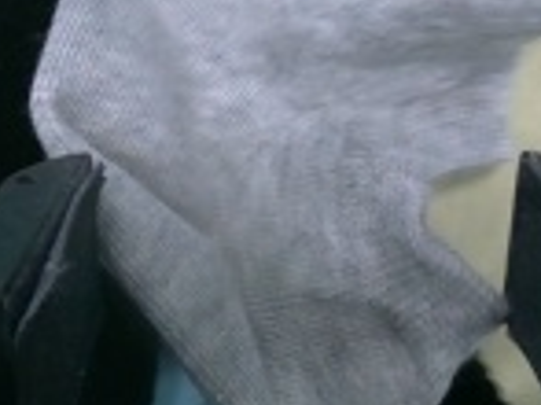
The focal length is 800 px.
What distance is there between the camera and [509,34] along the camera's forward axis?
104 millimetres

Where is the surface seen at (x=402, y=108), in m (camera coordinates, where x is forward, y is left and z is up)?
(0.109, -0.018, 0.013)

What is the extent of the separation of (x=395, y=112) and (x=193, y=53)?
0.029 m

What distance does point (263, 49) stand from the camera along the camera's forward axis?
0.357ft

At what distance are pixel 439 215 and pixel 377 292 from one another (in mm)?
27

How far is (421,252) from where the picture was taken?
95mm

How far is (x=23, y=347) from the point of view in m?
0.070

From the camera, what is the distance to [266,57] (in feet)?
0.356

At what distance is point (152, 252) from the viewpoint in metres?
0.099

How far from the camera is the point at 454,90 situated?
0.112 m

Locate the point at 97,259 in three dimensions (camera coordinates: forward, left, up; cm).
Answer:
(9.8, 2.1, -0.7)

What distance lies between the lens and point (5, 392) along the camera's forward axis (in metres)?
0.068

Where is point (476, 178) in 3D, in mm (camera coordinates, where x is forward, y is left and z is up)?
(117, -30, 4)

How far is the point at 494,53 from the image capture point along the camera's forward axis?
0.109 meters
